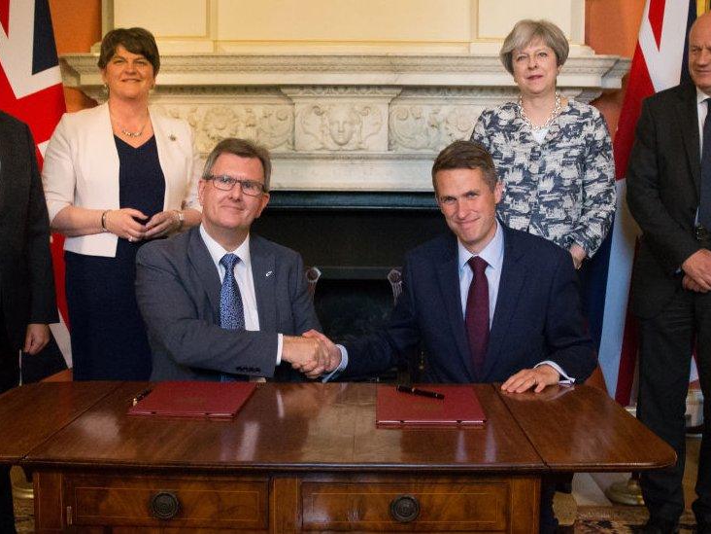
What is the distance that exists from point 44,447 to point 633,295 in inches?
91.5

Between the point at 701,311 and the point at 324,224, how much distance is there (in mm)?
1921

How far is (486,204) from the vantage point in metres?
2.31

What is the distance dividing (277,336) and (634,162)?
166 cm

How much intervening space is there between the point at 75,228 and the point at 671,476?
2.25 meters

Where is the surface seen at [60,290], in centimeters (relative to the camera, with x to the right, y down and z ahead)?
(-141, 11, 407)

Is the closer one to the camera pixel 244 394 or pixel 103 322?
pixel 244 394

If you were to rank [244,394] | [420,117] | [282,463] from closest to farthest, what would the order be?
[282,463] → [244,394] → [420,117]

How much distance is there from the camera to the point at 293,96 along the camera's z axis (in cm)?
411

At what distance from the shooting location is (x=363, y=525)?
1525mm

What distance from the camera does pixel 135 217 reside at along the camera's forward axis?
2.89 metres

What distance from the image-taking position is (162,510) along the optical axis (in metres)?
1.52

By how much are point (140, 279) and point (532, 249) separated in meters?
1.07

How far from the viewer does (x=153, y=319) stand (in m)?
2.25

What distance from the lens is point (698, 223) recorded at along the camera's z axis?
3.02 meters

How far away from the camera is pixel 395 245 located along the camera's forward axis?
4.33 meters

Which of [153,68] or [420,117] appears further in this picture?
[420,117]

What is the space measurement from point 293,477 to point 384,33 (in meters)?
3.01

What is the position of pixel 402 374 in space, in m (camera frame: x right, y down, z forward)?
(0.16, 0.36, 2.87)

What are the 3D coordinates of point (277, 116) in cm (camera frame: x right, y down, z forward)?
(-38, -73, 416)

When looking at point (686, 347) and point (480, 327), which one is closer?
point (480, 327)

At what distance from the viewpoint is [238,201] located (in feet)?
7.61

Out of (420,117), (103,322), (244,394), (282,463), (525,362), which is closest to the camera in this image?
(282,463)
